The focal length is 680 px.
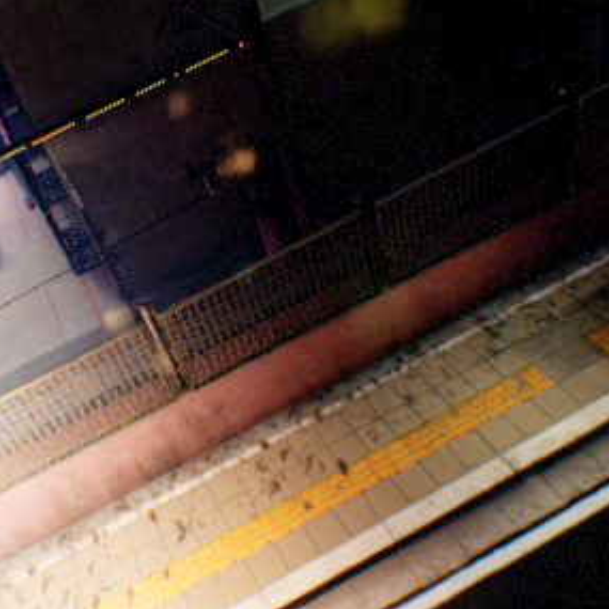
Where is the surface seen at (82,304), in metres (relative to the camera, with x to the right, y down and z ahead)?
(-6.85, 0.01, 20.21)

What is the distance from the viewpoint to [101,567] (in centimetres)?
736

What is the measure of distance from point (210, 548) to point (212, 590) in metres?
0.44

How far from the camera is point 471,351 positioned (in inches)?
339

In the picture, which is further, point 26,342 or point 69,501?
point 26,342

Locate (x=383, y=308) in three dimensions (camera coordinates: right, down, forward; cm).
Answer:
(84, 3, 826)

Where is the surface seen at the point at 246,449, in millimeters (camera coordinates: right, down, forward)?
(-722, 1678, 8138)

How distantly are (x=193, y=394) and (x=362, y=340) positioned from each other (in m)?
2.13

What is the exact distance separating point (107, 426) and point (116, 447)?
0.82 feet

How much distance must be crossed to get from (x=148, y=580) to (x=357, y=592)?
2.11 meters

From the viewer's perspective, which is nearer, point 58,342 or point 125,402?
point 125,402

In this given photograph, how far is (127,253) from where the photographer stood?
19.1 meters

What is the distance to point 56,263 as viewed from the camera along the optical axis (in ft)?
72.2

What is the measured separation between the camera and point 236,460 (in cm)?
806

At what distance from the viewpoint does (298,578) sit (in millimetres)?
6997

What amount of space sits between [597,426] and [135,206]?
1369 cm

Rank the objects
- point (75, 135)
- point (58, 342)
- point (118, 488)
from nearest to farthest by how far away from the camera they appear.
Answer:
point (118, 488)
point (75, 135)
point (58, 342)

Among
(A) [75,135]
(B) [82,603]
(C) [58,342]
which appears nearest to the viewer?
(B) [82,603]

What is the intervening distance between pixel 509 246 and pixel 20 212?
2130 cm

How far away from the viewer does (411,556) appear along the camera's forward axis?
7205 mm

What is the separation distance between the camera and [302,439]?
26.6 ft

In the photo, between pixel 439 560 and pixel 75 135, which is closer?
pixel 439 560

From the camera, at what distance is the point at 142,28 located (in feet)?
51.9
